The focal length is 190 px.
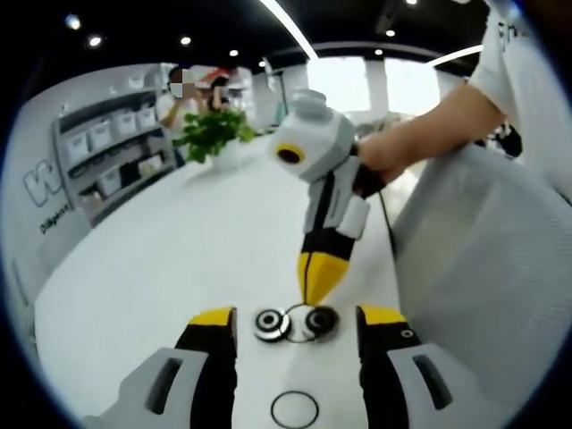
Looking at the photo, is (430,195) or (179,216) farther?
(179,216)

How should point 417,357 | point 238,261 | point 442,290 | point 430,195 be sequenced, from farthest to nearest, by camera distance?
point 238,261 → point 430,195 → point 442,290 → point 417,357

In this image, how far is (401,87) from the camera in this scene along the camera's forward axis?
3.356 meters

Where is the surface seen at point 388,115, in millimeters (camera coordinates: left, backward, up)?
(-2493, -3946, 2709)

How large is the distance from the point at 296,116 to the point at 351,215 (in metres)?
0.099

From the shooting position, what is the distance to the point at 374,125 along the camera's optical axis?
3.004ft

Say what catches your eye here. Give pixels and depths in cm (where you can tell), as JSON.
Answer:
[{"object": "plant", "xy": [213, 134], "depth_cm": 67.1}, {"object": "wheels", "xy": [270, 324], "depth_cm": 17.5}, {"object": "loose rubber ring", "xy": [295, 410]}]

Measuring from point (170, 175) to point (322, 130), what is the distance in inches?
48.07

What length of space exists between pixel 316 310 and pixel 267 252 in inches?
5.70

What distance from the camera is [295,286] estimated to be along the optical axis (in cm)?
24.1

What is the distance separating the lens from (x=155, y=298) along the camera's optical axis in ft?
0.766

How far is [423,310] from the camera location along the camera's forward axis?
0.173m

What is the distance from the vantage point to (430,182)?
230mm

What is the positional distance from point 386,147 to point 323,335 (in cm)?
20.3

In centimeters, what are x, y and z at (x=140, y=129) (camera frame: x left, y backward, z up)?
(172.2, -146.4, 103.6)

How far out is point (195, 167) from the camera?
1.047 m

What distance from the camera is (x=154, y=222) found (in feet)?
1.576

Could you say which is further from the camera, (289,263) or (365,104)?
(365,104)
